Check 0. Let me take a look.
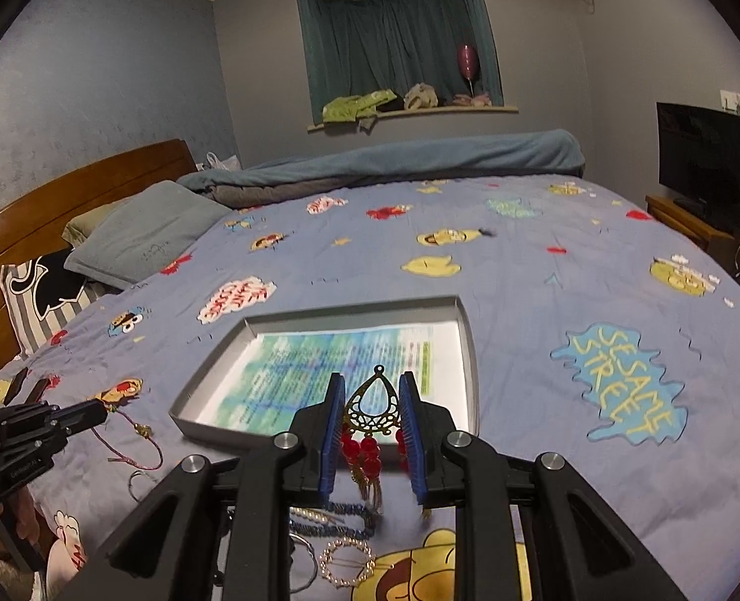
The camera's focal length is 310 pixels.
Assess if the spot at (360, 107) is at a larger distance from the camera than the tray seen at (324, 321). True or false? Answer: True.
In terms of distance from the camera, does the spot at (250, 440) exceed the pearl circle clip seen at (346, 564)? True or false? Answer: True.
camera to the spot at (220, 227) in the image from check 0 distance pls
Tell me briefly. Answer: 1.003 meters.
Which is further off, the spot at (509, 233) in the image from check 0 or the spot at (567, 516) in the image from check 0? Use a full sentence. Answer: The farther one is the spot at (509, 233) in the image from check 0.
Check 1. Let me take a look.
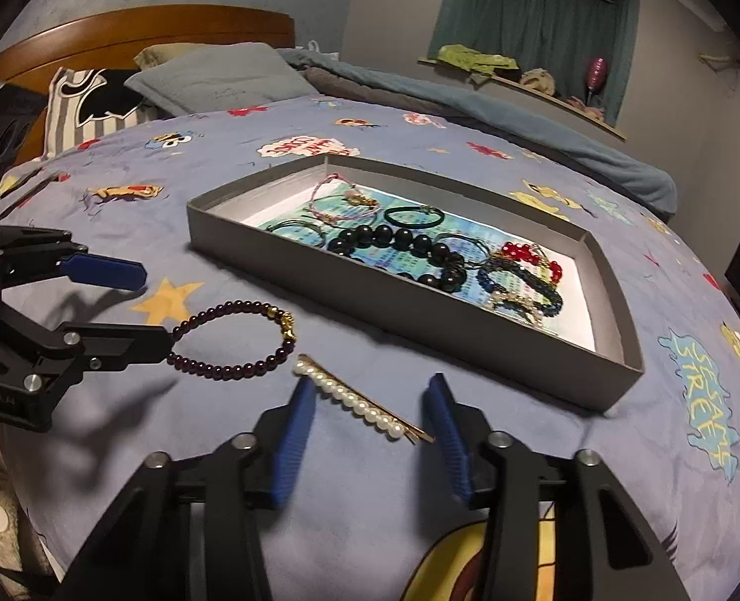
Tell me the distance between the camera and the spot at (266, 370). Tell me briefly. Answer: I'd estimate 0.130 meters.
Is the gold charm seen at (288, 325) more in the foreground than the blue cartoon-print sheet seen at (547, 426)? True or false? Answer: False.
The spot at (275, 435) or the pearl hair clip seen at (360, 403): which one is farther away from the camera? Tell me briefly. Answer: It's the pearl hair clip seen at (360, 403).
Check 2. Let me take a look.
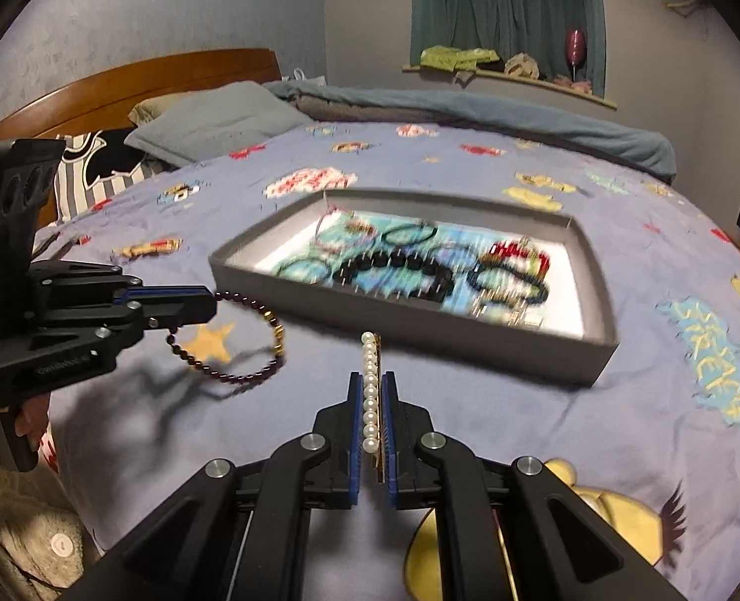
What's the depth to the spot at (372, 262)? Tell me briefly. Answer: Roughly 0.257 meters from the viewpoint.
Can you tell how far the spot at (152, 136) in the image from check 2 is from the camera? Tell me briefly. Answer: It's about 0.701 meters away.
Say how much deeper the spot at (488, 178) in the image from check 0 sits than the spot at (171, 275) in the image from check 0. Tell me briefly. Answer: Roughly 0.312 meters.
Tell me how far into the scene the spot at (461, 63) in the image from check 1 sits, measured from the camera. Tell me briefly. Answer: Maybe 1.602 meters.
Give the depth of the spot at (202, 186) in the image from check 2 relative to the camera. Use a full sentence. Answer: The spot at (202, 186) in the image from check 2 sits about 0.544 meters away.
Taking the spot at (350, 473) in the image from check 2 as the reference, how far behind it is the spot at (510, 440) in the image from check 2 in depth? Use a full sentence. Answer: The spot at (510, 440) in the image from check 2 is 0.055 meters farther back.
